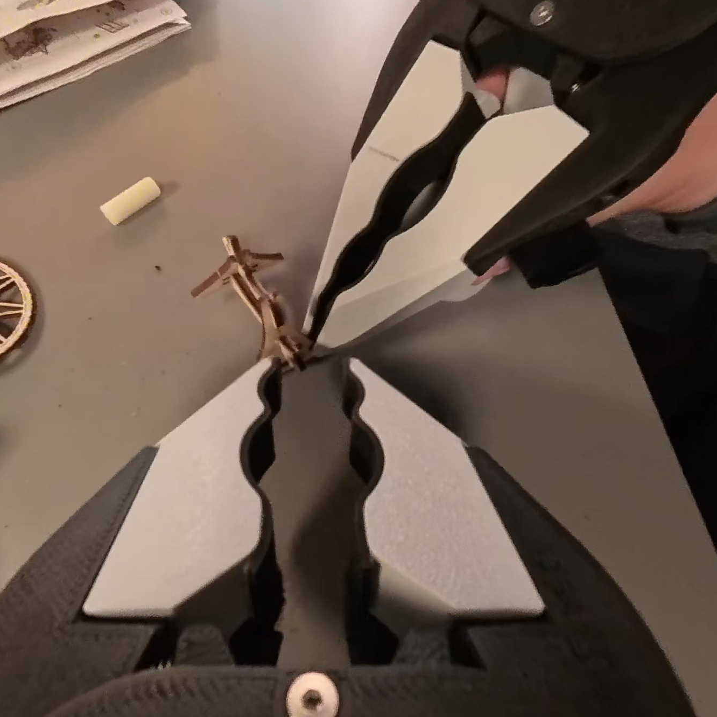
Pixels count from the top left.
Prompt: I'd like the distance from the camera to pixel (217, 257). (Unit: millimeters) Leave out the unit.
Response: 195

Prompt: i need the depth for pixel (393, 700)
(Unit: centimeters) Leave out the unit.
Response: 4.6

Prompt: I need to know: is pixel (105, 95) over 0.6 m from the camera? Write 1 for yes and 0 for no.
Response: 0

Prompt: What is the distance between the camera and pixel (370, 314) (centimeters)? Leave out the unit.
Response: 15.0

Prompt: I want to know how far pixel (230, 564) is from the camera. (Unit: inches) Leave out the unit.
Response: 2.5

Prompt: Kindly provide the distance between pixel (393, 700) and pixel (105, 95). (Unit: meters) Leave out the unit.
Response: 0.304

